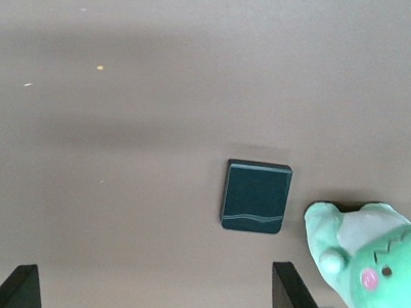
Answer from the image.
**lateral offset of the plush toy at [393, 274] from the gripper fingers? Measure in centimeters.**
Right 18.4cm

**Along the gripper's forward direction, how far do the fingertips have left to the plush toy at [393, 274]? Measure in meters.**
0.144m

